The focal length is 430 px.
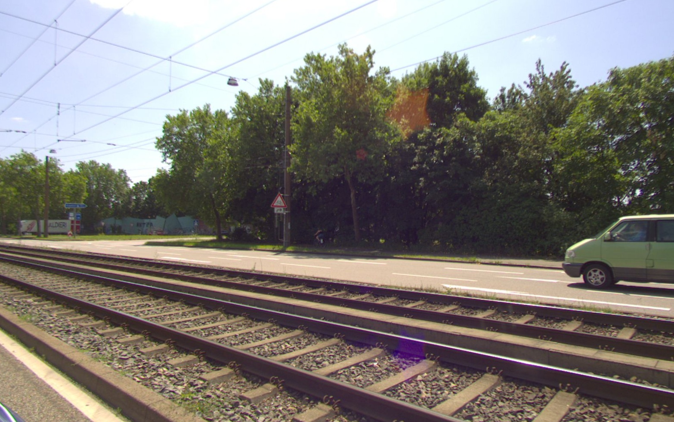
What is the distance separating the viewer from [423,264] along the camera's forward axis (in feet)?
61.8

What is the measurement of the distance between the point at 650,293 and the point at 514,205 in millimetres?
13450

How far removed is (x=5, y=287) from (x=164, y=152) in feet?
132

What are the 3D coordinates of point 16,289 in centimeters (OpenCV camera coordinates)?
(-726, 174, 1013)

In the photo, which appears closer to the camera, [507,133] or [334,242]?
[507,133]

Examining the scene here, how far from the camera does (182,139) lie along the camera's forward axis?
1912 inches

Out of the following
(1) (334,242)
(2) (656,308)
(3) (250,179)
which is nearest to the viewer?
(2) (656,308)

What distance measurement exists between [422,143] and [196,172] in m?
27.7

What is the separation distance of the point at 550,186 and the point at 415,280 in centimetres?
1522

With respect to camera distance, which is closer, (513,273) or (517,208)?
(513,273)

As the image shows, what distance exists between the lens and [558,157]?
25.0 metres

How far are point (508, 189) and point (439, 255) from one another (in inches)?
208

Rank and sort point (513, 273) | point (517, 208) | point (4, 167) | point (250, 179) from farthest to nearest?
point (4, 167)
point (250, 179)
point (517, 208)
point (513, 273)

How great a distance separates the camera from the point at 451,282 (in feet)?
38.8

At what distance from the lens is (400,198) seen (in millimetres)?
27998

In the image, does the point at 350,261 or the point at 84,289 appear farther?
the point at 350,261

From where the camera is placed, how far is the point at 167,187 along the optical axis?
4699cm

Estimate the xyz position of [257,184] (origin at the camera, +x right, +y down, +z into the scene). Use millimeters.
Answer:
(-8116, -2630, 44543)

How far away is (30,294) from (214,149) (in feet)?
111

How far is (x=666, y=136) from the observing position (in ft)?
56.9

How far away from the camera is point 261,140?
142ft

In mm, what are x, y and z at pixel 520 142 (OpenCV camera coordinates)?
(10882, -3948, 24960)

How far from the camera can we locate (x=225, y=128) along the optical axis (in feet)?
160
